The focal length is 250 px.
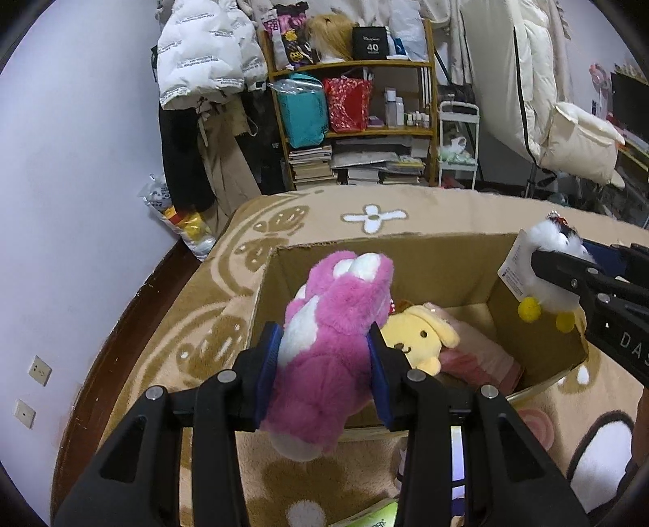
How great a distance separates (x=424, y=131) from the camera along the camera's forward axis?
91.8 centimetres

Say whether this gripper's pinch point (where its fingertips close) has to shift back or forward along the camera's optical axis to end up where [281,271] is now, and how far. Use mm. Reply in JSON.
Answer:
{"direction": "forward", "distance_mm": 91}

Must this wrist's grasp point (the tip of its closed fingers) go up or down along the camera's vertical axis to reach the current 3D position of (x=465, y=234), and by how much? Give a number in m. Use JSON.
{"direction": "up", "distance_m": 0.062}

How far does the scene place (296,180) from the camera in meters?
1.102

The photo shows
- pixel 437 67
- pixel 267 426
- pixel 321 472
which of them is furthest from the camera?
pixel 437 67

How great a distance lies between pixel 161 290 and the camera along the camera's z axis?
102.2cm

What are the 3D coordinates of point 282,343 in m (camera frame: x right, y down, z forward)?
(-0.016, 0.033, 0.101)

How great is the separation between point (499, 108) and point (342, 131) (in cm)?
67.0

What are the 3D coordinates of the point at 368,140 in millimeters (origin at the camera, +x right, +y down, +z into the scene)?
(216, -563, 1026)

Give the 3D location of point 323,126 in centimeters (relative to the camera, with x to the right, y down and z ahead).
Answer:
(1.2, -58.6, 94.7)

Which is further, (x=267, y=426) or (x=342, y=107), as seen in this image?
(x=342, y=107)

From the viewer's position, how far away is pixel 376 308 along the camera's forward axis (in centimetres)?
10.0

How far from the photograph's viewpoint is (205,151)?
2.839 ft

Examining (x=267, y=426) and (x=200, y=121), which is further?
(x=200, y=121)

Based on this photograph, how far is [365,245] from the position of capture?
8.17 inches

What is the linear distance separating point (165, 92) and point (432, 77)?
97.2cm

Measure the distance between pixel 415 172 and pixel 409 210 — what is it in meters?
0.780

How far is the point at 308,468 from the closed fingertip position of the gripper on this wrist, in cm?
14.8

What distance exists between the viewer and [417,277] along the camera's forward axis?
23.1 centimetres

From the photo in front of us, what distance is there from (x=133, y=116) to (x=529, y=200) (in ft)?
4.733

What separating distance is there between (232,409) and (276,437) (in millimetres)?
31

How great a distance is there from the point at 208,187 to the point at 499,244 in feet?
3.426

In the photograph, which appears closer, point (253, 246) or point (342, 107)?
point (253, 246)

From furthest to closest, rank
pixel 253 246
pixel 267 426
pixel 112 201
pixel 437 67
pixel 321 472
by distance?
pixel 437 67 > pixel 112 201 > pixel 253 246 > pixel 321 472 > pixel 267 426

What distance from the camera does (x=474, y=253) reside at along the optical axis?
20.7 centimetres

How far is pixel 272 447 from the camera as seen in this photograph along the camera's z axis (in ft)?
0.594

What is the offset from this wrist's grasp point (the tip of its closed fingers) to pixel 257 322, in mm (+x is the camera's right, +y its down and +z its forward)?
(-42, 4, 31)
